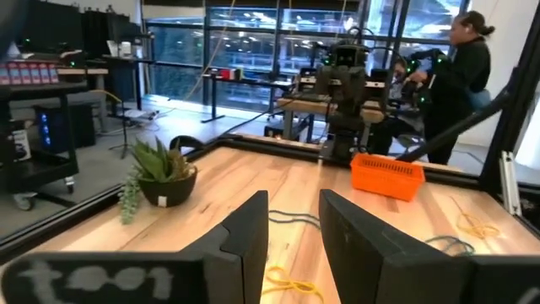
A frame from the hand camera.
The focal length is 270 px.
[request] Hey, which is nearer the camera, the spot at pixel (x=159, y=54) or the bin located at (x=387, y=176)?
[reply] bin located at (x=387, y=176)
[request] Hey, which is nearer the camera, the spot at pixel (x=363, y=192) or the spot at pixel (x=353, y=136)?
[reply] spot at pixel (x=363, y=192)
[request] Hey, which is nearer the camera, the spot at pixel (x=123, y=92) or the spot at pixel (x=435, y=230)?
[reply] spot at pixel (x=435, y=230)
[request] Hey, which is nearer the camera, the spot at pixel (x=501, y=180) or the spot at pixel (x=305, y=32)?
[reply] spot at pixel (x=501, y=180)
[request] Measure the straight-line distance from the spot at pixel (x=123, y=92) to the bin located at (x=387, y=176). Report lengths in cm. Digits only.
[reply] 427.1
